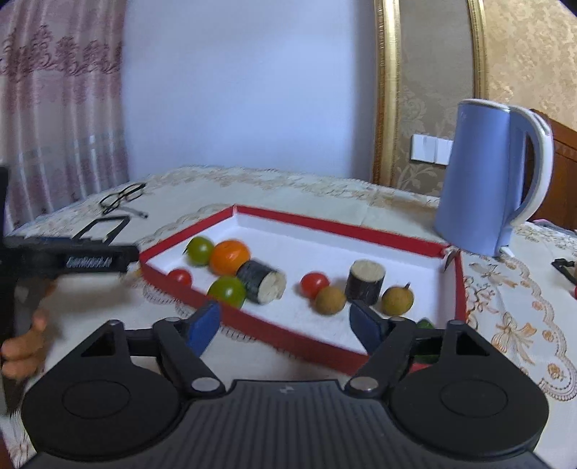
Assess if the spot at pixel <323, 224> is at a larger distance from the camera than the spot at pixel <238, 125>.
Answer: Nope.
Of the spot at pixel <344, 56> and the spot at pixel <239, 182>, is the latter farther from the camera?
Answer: Nope.
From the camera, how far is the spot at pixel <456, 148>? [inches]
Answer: 13.4
